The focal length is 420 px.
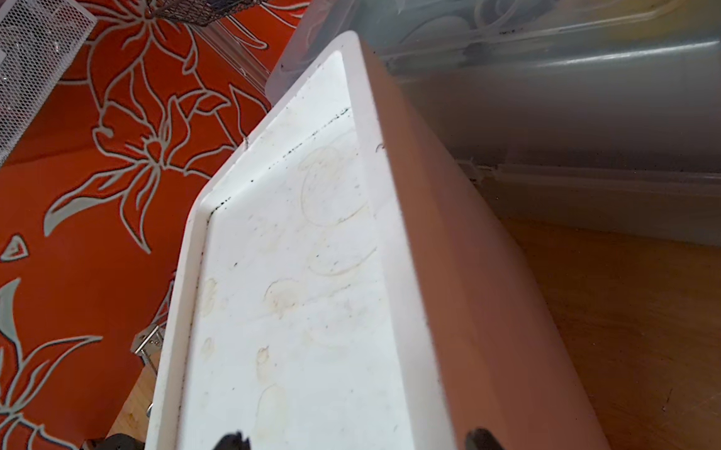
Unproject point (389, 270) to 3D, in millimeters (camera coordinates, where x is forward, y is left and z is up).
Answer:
(145, -10, -14)

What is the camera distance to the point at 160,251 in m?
0.82

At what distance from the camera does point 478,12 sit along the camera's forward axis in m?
0.30

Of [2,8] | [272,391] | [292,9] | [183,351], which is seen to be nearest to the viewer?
[272,391]

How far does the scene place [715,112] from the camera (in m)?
0.23

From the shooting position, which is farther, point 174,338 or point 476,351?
point 174,338

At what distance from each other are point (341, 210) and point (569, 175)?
19.5 cm

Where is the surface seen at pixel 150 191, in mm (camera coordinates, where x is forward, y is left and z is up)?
(794, 399, 60)

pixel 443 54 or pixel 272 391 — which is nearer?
pixel 272 391

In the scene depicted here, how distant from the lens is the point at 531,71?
0.856ft

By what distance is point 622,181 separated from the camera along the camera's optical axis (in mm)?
291

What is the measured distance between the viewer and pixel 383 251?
14.9cm

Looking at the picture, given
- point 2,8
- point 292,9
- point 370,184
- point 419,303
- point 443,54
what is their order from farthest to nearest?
point 292,9
point 2,8
point 443,54
point 370,184
point 419,303

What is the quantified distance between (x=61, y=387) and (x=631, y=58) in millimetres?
901

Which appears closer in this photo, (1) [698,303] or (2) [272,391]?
(2) [272,391]

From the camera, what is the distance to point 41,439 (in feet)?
2.35

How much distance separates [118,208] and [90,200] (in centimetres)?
4.6

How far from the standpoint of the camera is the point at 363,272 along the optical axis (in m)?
0.19

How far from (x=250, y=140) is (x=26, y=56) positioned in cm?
45.1

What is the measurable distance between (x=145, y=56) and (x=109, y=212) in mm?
273

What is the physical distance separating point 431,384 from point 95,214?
789 millimetres

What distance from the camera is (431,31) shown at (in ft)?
1.07

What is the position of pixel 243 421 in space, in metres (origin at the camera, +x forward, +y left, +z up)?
(0.201, 0.056, -0.086)
